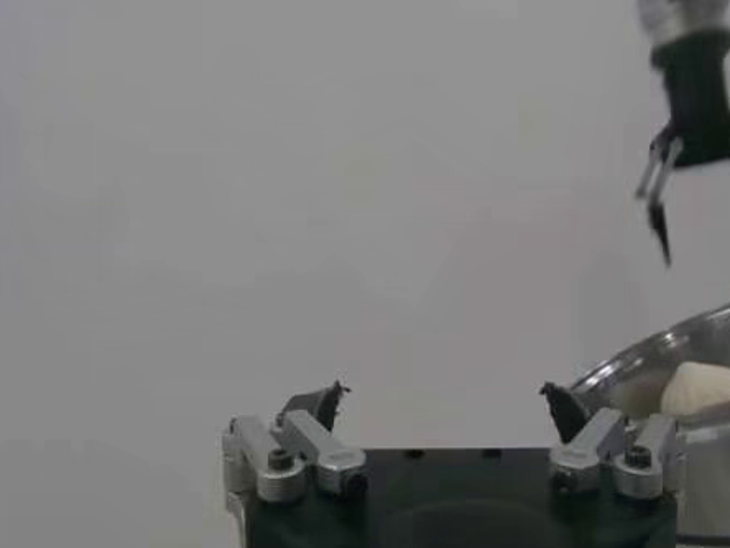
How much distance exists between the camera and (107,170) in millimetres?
648

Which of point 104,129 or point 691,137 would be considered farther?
point 104,129

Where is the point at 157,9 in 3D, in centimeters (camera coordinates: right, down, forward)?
(-24.7, -31.6, 66.5)

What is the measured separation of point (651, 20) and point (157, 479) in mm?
679

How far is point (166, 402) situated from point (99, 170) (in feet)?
0.906

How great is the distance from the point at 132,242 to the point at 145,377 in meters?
0.155

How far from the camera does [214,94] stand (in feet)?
2.166

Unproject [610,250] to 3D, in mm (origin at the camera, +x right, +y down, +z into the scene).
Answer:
(313, -29, 661)

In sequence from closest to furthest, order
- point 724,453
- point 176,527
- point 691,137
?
point 724,453 < point 691,137 < point 176,527

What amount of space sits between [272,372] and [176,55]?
393 millimetres

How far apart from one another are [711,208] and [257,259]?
587mm

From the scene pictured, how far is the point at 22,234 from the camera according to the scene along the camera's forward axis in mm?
640

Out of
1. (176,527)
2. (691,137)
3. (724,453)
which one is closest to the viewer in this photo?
(724,453)

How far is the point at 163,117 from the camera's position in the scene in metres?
0.654

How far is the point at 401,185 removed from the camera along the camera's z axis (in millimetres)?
662

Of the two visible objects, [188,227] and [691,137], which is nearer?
[691,137]

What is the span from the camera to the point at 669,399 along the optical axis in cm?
42.7

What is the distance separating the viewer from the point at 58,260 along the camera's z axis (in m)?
0.641

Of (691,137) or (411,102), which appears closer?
(691,137)

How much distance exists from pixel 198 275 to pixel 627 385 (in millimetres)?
475

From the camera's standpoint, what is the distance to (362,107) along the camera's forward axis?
670 millimetres

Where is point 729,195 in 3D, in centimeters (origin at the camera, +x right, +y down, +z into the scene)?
(48.6, -10.5, 67.4)

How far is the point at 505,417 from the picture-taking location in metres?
0.636
